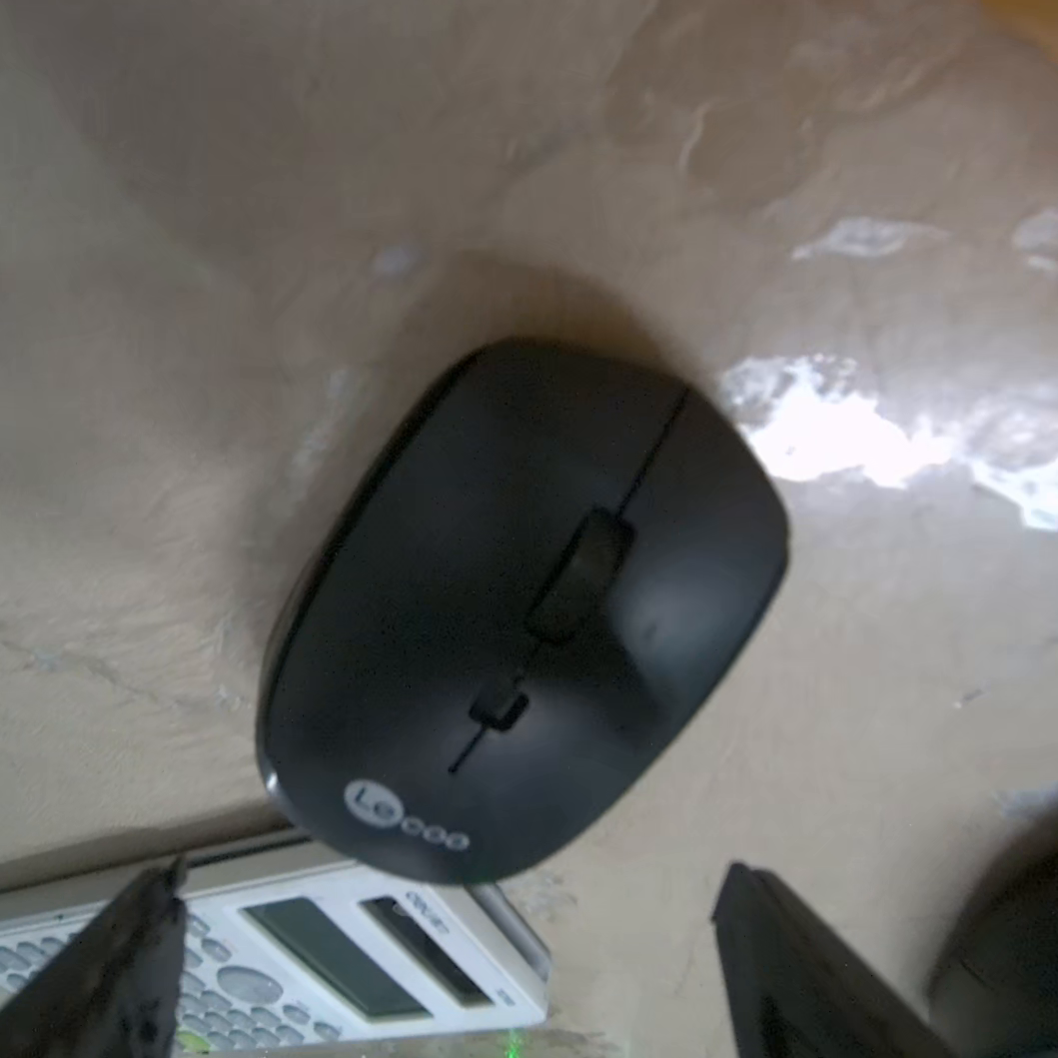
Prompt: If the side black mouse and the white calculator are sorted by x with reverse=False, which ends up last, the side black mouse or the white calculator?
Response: the side black mouse

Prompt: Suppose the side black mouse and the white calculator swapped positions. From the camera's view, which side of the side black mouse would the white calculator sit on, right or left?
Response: right

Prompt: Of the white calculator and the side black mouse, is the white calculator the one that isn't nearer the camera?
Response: yes

